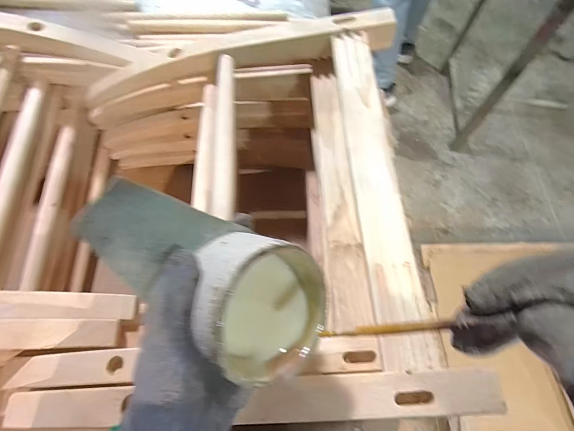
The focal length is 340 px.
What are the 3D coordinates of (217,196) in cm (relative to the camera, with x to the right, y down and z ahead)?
(-7.6, -2.1, 36.8)

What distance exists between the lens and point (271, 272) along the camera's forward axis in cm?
22.2

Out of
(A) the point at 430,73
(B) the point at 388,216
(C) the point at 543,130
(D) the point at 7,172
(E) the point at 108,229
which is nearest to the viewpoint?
(E) the point at 108,229

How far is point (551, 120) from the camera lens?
180.0 centimetres

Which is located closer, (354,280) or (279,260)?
(279,260)

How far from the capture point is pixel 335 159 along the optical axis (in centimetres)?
40.4

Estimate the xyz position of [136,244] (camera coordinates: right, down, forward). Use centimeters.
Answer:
(-8.1, 1.6, 18.2)

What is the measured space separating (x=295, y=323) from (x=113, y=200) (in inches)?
5.13

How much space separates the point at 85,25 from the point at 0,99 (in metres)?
0.472

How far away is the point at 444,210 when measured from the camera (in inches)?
60.99

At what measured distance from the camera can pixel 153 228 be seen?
189mm

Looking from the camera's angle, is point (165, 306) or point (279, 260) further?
point (279, 260)

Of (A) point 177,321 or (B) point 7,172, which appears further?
(B) point 7,172

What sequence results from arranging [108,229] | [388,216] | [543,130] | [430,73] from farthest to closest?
[430,73]
[543,130]
[388,216]
[108,229]

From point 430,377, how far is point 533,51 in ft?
4.615

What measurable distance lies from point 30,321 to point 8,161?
25.1cm

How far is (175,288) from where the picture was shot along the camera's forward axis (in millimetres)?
175

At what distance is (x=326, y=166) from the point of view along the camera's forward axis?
15.93 inches

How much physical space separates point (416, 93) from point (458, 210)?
0.780 m

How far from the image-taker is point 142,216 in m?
0.184

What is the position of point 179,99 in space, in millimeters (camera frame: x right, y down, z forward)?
(-193, -207, 603)

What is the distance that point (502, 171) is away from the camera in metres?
1.643

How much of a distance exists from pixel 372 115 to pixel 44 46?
0.592m
